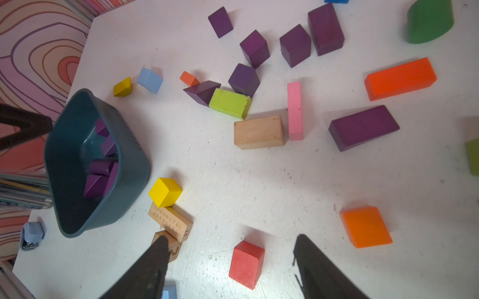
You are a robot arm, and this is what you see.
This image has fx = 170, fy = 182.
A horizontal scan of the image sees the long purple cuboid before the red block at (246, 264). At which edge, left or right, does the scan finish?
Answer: left
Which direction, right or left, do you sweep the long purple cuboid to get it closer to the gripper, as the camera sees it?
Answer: left
